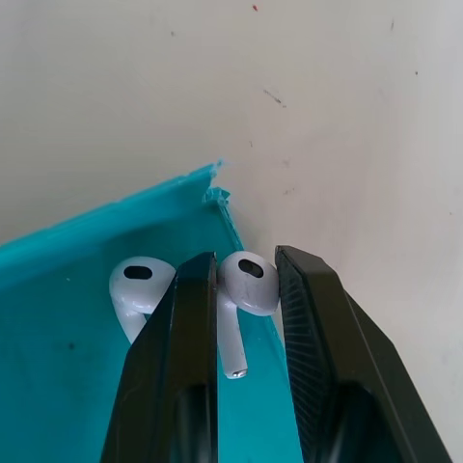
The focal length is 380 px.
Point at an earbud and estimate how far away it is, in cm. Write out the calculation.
Position in the image: (139, 284)
Opposite edges: (117, 316), (154, 258)
Size in the image = √((154 - 117)² + (316 - 258)²) = 69 px
Physical size ≈ 1.7 cm
Distance = focal length × physical size / size in the image = 380 × 1.7 / 69 = 9.4 cm
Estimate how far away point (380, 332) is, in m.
0.069
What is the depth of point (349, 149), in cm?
12.7
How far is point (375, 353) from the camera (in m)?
0.064
